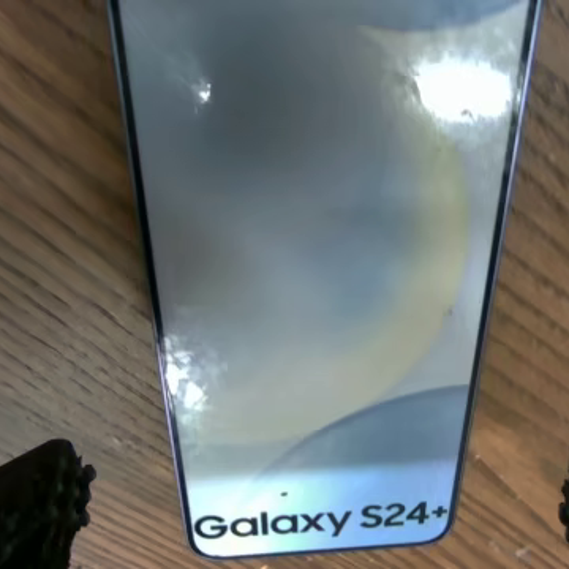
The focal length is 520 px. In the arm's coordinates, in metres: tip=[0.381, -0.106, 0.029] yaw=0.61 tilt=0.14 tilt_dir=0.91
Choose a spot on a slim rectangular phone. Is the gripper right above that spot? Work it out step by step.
Slim rectangular phone: at (323, 111)
Going straight down, the gripper lands at: (309, 379)
Gap right in the image ≈ 0.003 m
Gap up in the image ≈ 0.060 m
Image right, in the arm's axes = (cos(yaw), sin(yaw)) = (cos(0.61), sin(0.61)) = (0.820, 0.573)
Image up, in the arm's axes = (-sin(yaw), cos(yaw)) = (-0.573, 0.820)
Move = gap right × image right + gap up × image up = 0.003 × (0.820, 0.573) + 0.060 × (-0.573, 0.820) = (-0.032, 0.051) m
Target = tip + move = (0.381, -0.106) + (-0.032, 0.051) = (0.349, -0.055) m
Distance to move = √((-0.032)² + 0.051²) = 0.060 m
Lined up (within 0.02 m)? 0.060 ≥ 0.02, so no
